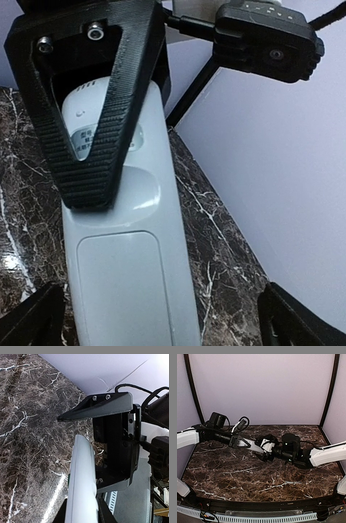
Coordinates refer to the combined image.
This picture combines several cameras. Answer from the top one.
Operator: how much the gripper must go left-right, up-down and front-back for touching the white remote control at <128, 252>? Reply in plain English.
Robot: Shift 11 mm to the left, 34 mm up and 7 mm back.
